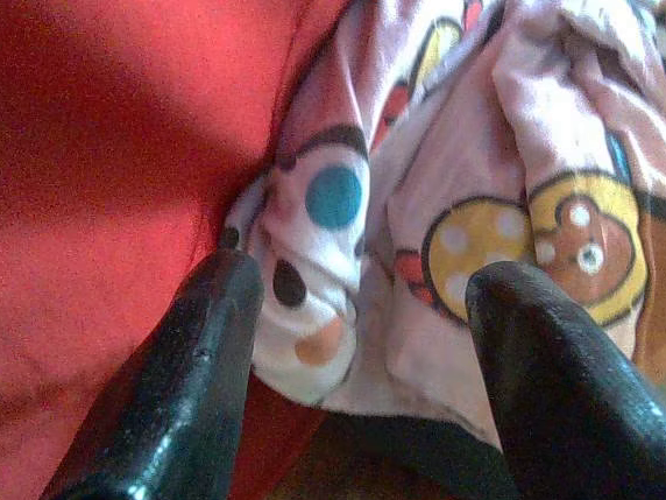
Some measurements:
Operator: Distance to pixel column 377, row 311 exceeds distance to pixel column 620, row 246 by how much (cm)?
Robot: 3.5 cm.
Operator: how far between pixel column 238, row 197 and pixel column 620, row 246
Use cm.
Robot: 17.1 cm.
Operator: Quick one: depth of pixel column 292, row 76 (cm)?
Robot: 20.7 cm.
Operator: How much distance separates the camera from pixel column 529, row 131 (cm)?
Robot: 21.8 cm.
